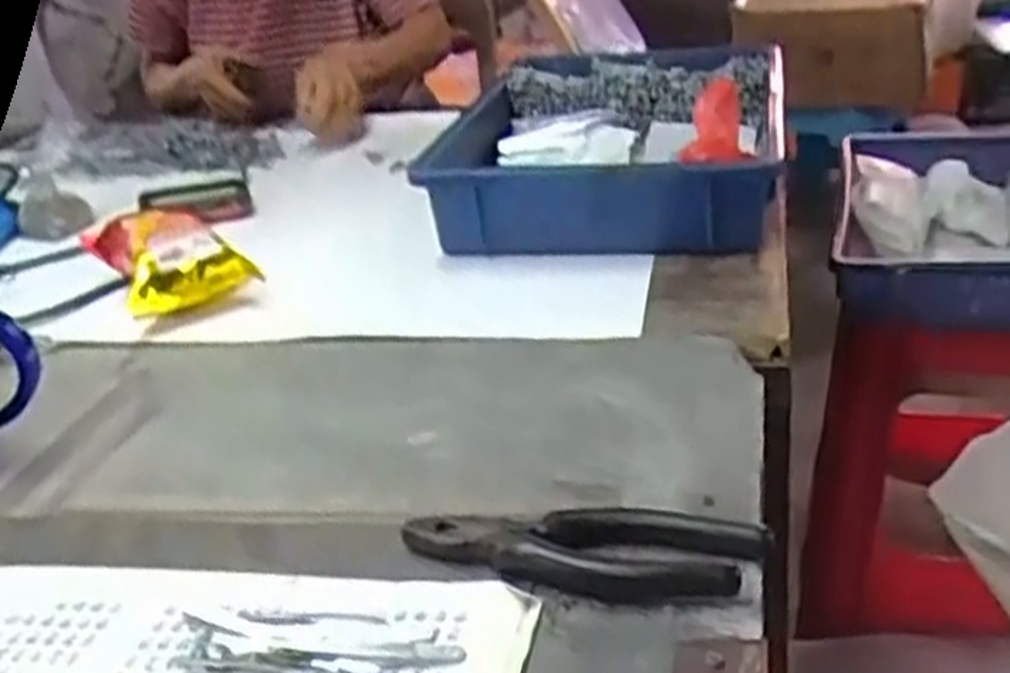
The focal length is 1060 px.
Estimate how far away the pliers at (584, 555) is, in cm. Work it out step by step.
Edges: (405, 545), (771, 545)
True size across the line of sight ≈ 16.5 cm
Apparent size = 771 - 405 = 366 px
Distance from the camera = focal length * true size / apparent size = 1060 * 16.5 / 366 = 47.8 cm
